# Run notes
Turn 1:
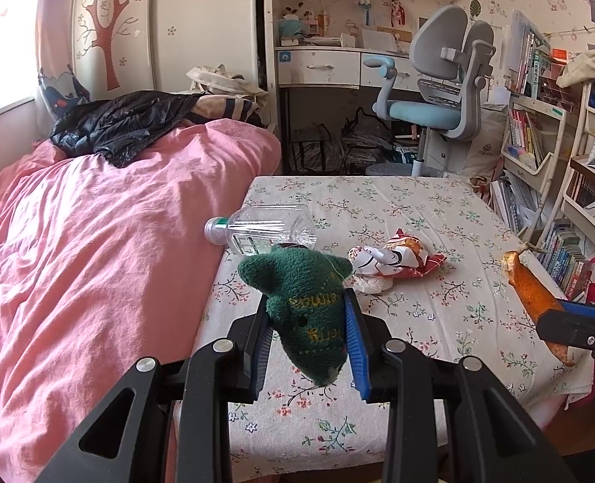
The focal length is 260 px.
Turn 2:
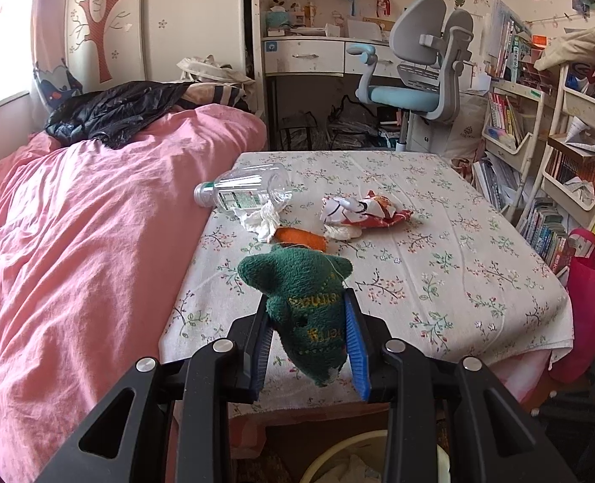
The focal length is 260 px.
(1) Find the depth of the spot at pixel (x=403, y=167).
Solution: about 51.4 centimetres
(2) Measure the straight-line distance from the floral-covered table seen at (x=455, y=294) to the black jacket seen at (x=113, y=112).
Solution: about 104.1 centimetres
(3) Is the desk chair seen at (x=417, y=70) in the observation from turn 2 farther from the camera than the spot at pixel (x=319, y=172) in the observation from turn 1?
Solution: no
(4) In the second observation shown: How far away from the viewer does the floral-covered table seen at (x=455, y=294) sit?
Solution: about 24.6 centimetres
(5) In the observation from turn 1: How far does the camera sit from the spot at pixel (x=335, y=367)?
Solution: about 10.2 centimetres
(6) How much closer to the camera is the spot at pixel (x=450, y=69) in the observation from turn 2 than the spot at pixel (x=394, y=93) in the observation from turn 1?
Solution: 46.6 centimetres
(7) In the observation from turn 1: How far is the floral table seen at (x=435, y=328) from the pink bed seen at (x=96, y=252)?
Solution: about 40.4 centimetres
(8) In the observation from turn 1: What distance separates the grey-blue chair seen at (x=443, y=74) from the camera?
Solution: about 66.2 centimetres
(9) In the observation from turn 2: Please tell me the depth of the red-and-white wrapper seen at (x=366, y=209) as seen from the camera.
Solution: about 31.1 centimetres
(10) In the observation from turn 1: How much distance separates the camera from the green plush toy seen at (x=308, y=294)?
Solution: about 10.4 centimetres
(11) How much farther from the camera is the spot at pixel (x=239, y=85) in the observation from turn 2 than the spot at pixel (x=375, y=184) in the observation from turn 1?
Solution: 46.9 centimetres
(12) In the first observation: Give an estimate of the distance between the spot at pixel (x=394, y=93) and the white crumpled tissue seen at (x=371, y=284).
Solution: about 121.9 centimetres
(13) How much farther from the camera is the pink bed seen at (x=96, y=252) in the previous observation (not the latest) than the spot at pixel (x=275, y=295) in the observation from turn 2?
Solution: 14.9 centimetres
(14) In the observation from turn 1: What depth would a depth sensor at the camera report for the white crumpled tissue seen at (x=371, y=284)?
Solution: about 28.4 centimetres
